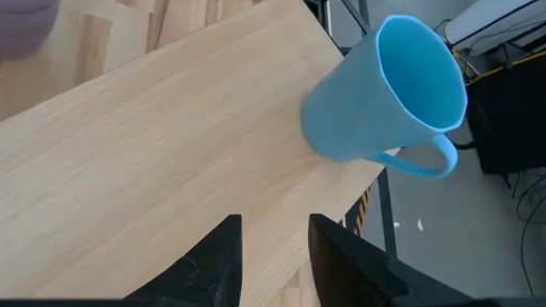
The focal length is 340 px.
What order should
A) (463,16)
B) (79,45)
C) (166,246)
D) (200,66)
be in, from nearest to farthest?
(166,246)
(200,66)
(79,45)
(463,16)

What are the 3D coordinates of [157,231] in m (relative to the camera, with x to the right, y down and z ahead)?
(-0.073, 0.050, 0.208)

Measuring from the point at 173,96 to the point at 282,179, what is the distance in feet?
0.343

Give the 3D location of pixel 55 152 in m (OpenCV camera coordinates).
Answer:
(-0.130, 0.000, 0.193)

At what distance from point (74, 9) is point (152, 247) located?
1.046 ft

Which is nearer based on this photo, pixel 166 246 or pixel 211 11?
pixel 166 246

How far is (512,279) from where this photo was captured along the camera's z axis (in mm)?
1996

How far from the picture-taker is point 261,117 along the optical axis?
0.279 meters

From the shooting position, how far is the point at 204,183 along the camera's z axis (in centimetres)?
23.5

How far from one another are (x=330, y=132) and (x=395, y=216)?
1554 mm

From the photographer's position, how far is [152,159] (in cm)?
22.2

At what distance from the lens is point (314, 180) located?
0.940ft

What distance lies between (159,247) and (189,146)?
73 millimetres

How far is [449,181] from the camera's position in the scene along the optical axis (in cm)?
197.8

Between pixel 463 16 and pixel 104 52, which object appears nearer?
pixel 104 52

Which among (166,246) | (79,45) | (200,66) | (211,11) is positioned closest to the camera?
(166,246)

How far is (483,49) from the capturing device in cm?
250.7

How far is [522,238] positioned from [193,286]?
2.652 meters

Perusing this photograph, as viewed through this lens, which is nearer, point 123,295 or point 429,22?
point 123,295

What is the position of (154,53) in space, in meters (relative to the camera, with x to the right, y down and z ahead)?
(-0.088, -0.074, 0.248)

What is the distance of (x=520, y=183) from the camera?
2345 millimetres

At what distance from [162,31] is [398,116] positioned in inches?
12.75

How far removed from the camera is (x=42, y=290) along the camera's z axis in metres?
0.168
